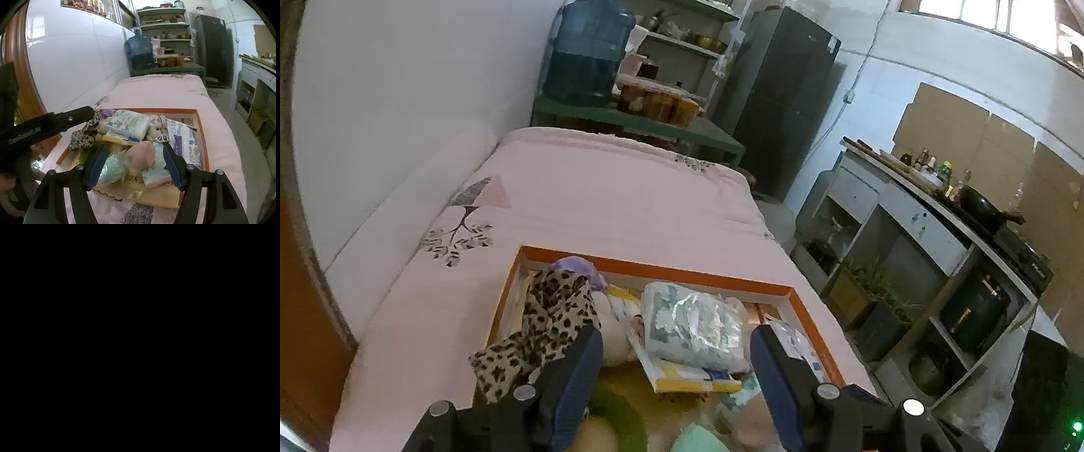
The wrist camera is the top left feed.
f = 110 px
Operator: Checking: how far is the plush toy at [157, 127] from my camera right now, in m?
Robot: Close to 0.206 meters.
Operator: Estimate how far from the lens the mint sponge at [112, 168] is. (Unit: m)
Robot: Looks like 0.154 meters.
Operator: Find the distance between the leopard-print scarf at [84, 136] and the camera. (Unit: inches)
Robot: Roughly 8.5 inches.
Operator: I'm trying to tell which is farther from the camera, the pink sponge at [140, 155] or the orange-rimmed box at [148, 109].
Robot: It's the orange-rimmed box.
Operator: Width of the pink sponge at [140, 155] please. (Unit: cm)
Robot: roughly 4.3 centimeters
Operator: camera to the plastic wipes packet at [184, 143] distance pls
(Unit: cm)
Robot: 16.6 centimeters from the camera.
